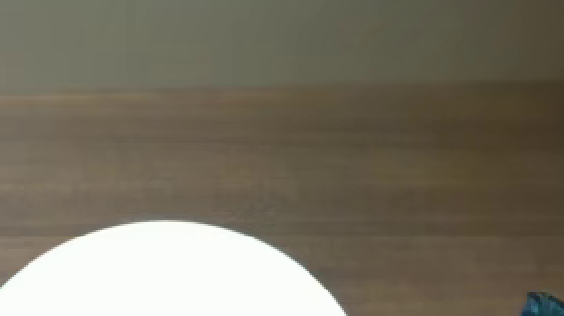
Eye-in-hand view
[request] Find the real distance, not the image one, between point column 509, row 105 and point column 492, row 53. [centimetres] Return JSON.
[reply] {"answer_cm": 6.1}
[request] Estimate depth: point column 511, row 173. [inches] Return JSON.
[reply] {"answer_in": 20.9}
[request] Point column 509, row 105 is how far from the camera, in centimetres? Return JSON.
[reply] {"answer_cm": 64.8}
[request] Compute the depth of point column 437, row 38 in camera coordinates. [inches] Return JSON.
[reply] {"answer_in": 25.7}
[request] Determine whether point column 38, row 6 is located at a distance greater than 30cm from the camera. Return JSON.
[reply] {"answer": true}
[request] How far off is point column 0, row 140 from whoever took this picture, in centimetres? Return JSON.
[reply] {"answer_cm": 51.4}
